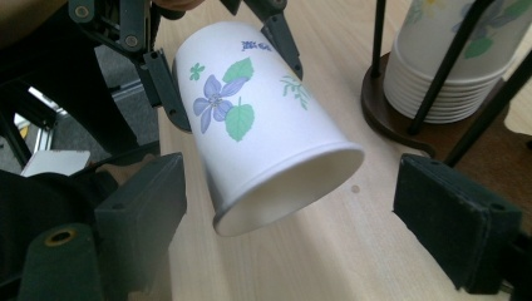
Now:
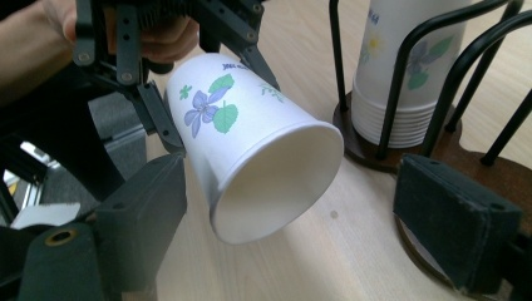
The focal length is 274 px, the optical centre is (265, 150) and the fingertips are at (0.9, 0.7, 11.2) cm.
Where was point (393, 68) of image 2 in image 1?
[453, 33]
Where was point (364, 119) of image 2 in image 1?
[400, 89]
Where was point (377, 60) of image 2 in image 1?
[432, 19]
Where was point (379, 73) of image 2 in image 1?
[432, 37]
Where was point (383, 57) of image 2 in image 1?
[442, 15]
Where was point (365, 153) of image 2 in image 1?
[396, 126]
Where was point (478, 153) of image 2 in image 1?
[525, 136]
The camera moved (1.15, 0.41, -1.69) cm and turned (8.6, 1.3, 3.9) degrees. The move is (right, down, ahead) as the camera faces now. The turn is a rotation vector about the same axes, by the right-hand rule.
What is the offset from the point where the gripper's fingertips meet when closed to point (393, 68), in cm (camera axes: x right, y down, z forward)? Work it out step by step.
Same point in image 1: (453, 33)
Lens distortion: small
With the camera's turn undone = (453, 33) rotated by (-8.6, -1.3, -3.9) degrees = (428, 69)
Parallax in x = 428 - 393 = 35 px
Pixels from centre = 428 - 265 = 163 px
Depth = (focal length · move right - pixels from centre · move ahead) / parallax = (274 · 1.15 - 163 · (-1.69)) / 35 = (315.1 - (-275.47)) / 35 = 590.57 / 35 = 16.9 cm
Right of the camera = (x - centre x) · depth / focal length = (393 - 265) · 16.9 / 274 = 7.9 cm
Down from the camera = (y - centre y) · depth / focal length = (68 - 150) · 16.9 / 274 = -5.1 cm
From the fingertips = (right, down, depth) - fingertips = (7.9, -5.1, 16.9) - (0.9, 0.7, 11.2) = (7.0, -5.8, 5.7) cm
Between the fingers? no
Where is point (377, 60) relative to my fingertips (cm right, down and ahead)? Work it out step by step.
Same point in image 1: (432, 19)
Lens distortion: small
With the camera's turn undone = (432, 19) rotated by (-8.6, -1.3, -3.9) degrees = (407, 58)
Parallax in x = 407 - 377 = 30 px
Pixels from centre = 407 - 265 = 142 px
Depth = (focal length · move right - pixels from centre · move ahead) / parallax = (274 · 1.15 - 142 · (-1.69)) / 30 = (315.1 - (-239.98)) / 30 = 555.08 / 30 = 18.5 cm
Right of the camera = (x - centre x) · depth / focal length = (377 - 265) · 18.5 / 274 = 7.6 cm
Down from the camera = (y - centre y) · depth / focal length = (60 - 150) · 18.5 / 274 = -6.1 cm
From the fingertips = (right, down, depth) - fingertips = (7.6, -6.1, 18.5) - (0.9, 0.7, 11.2) = (6.7, -6.8, 7.3) cm
Between the fingers? no
